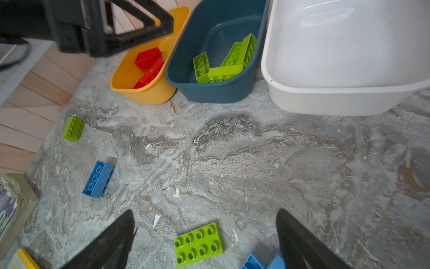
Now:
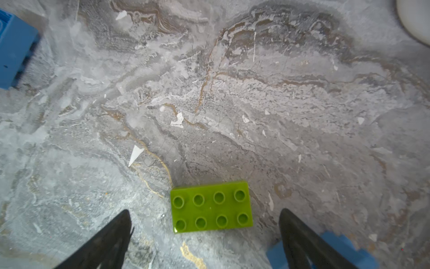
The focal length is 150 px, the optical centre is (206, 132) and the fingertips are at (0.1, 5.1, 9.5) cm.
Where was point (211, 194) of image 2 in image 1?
[194, 235]
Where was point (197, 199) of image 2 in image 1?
[186, 239]
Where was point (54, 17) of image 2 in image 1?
[120, 156]
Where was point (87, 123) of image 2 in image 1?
[133, 207]
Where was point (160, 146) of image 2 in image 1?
[169, 211]
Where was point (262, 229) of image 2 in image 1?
[233, 257]
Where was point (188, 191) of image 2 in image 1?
[182, 236]
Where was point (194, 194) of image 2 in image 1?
[185, 237]
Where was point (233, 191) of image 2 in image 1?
[205, 230]
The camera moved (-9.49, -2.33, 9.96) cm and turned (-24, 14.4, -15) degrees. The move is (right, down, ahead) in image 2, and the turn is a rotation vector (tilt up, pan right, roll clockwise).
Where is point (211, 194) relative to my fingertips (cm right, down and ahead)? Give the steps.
Same point in image 1: (194, 235)
Lens distortion: small
Corrected for the turn = (194, 235) rotated by (24, -14.4, 15) degrees = (143, 154)
Parallax in x = 143 - 211 = -68 px
Pixels from centre = 143 - 206 = -63 px
Depth = (focal length · move right - pixels from centre · move ahead) / parallax = (150 · (-9.49) - (-63) · 9.96) / (-68) = (-1423.5 - (-627.48)) / (-68) = -796.02 / (-68) = 11.7 cm
Right of the camera ≈ 0.4 cm
Down from the camera ≈ 4.5 cm
From the fingertips = (right, down, depth) - fingertips = (0.4, 4.5, 11.7) - (0.1, 5.1, 9.5) = (0.3, -0.6, 2.2) cm
Would closing now pinch that exact spot? no
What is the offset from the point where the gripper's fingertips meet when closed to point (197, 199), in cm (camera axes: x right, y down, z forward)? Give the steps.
Same point in image 1: (186, 239)
Lens distortion: small
Corrected for the turn = (186, 239) rotated by (24, -14.4, 15) degrees = (135, 155)
Parallax in x = 135 - 197 = -62 px
Pixels from centre = 135 - 206 = -71 px
Depth = (focal length · move right - pixels from centre · move ahead) / parallax = (150 · (-9.49) - (-71) · 9.96) / (-62) = (-1423.5 - (-707.16)) / (-62) = -716.34 / (-62) = 11.6 cm
Right of the camera ≈ -0.7 cm
Down from the camera ≈ 4.7 cm
From the fingertips = (right, down, depth) - fingertips = (-0.7, 4.7, 11.6) - (0.1, 5.1, 9.5) = (-0.8, -0.4, 2.1) cm
Would closing now pinch that exact spot? no
